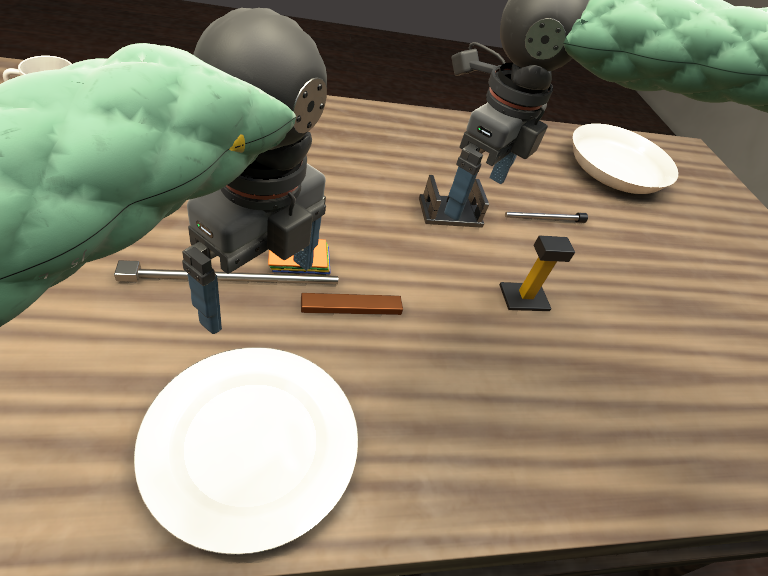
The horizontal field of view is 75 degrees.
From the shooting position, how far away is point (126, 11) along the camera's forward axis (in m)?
3.055

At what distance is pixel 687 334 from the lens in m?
0.895

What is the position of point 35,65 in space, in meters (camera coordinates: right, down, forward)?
(-0.651, -0.416, 0.930)

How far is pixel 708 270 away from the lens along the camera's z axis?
3.397ft

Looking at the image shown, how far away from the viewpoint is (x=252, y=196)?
371 millimetres

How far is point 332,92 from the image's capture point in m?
2.865

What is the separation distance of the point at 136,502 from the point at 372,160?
0.773 meters

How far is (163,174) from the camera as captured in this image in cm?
24.3

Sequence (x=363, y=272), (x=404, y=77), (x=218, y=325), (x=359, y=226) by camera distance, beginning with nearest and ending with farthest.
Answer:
(x=218, y=325)
(x=363, y=272)
(x=359, y=226)
(x=404, y=77)

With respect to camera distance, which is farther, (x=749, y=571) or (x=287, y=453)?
(x=749, y=571)

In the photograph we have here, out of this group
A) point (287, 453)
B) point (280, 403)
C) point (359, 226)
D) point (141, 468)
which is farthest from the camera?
point (359, 226)

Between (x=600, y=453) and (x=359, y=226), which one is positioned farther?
(x=359, y=226)

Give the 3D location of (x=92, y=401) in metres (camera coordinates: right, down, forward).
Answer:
(-0.360, 0.140, 0.614)

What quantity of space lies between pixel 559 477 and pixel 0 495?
2.154 ft

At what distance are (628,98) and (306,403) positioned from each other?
382.6cm

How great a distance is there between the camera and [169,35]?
295.4cm

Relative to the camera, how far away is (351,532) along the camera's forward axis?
0.570 metres

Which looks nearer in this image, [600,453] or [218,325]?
[218,325]

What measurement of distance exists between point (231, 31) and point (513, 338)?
641 mm

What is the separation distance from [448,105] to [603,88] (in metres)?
1.418

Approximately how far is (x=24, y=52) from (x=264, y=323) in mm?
2758

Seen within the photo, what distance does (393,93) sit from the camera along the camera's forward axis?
2.996 meters

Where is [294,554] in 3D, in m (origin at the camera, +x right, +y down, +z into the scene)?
(-0.098, 0.292, 0.544)
